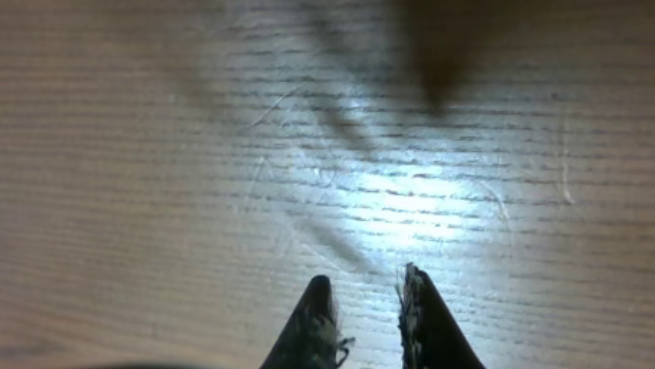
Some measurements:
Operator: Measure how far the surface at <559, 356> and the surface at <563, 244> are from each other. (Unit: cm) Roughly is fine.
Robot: ~5 cm
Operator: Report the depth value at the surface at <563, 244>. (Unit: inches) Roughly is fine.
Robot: ~5 in
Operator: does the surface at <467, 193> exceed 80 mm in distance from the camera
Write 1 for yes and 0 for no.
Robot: 1
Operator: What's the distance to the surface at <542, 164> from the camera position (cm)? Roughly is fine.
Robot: ~11 cm
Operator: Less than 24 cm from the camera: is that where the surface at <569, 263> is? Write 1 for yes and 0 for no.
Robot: 1
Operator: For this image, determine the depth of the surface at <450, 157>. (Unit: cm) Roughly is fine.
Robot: ~12 cm
